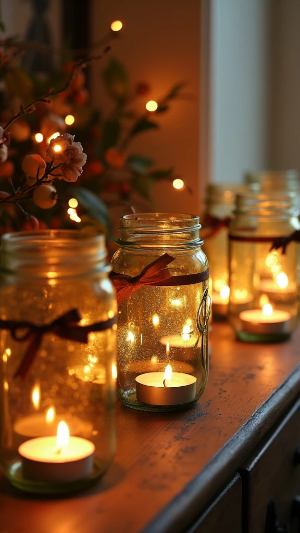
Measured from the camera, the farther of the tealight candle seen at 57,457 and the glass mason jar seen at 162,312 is the glass mason jar.
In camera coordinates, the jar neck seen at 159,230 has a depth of 621 mm.
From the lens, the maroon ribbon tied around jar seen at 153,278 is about 606 mm away.
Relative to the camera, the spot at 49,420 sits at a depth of 532 mm.
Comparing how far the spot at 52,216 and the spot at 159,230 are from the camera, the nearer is the spot at 159,230.
